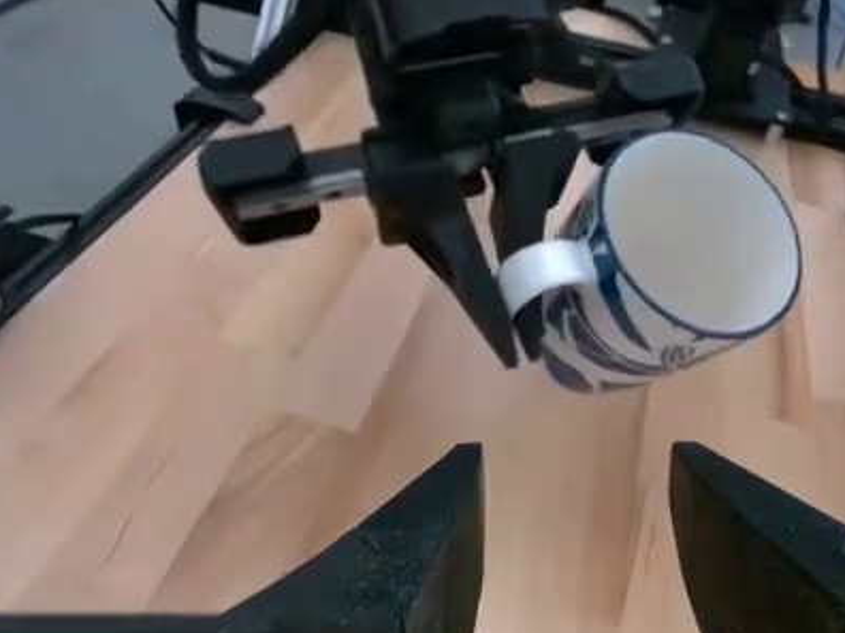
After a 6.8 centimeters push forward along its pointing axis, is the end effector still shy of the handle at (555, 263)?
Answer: Yep.
